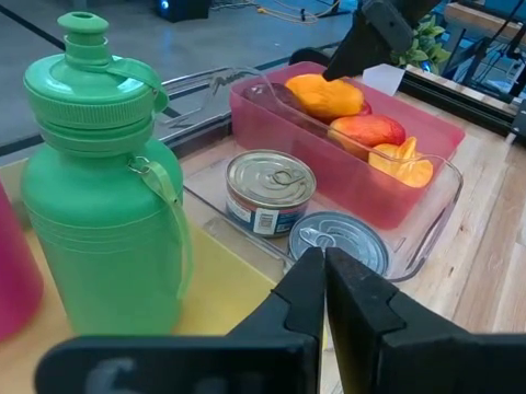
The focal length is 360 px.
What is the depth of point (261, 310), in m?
0.067
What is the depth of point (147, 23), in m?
3.250
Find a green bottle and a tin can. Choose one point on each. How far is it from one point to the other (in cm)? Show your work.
Green bottle: pixel (103, 175), depth ≈ 15.6 cm
Tin can: pixel (272, 182), depth ≈ 33.9 cm
Gap across the image ≈ 6.3 cm
Depth gap = 33.9 - 15.6 = 18.3 cm
Distance = sqrt(gap across the image^2 + depth gap^2) = sqrt(6.3^2 + 18.3^2) = 19.4 cm
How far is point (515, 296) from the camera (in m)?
0.348
